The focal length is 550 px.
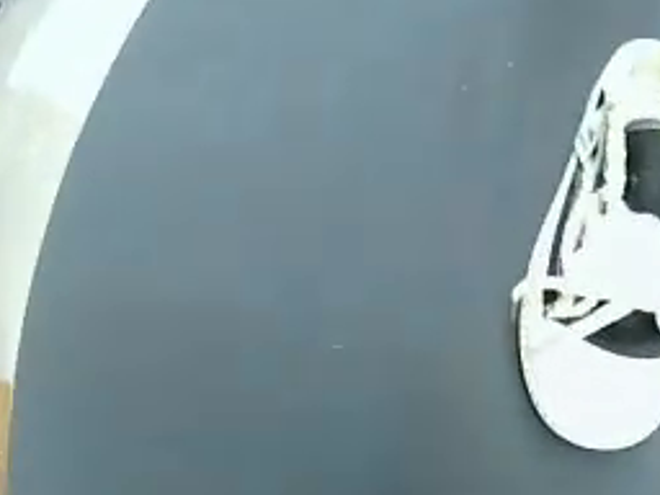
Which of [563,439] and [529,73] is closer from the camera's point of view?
[563,439]

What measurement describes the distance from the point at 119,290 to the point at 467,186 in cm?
27.1

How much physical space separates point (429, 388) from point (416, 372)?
1.2 centimetres

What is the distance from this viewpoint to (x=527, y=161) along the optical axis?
0.346 m

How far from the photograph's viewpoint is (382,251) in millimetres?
352

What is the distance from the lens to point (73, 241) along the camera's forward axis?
1.464 ft

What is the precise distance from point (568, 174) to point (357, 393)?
0.617 ft

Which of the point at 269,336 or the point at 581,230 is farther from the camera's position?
the point at 269,336

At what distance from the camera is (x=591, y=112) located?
313mm

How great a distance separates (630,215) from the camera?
22.9cm

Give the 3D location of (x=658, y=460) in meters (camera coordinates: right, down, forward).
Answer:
(0.188, 0.122, 0.256)

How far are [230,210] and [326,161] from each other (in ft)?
0.251

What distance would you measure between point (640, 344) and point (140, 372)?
0.332 metres

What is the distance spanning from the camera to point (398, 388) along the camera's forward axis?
1.044ft

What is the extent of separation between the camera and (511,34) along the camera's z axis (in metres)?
0.389

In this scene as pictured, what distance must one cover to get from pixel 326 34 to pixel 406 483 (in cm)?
34.9

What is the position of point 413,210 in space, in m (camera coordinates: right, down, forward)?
(0.054, -0.024, 0.356)

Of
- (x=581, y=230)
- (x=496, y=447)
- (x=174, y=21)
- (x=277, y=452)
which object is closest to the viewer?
(x=581, y=230)

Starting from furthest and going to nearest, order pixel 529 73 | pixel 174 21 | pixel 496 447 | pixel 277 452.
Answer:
pixel 174 21 → pixel 529 73 → pixel 277 452 → pixel 496 447

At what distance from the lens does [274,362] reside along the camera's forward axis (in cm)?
34.8

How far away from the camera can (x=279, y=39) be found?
0.451 metres

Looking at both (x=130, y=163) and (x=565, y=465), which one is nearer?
(x=565, y=465)

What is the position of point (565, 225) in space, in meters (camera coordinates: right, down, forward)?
(0.122, -0.014, 0.269)
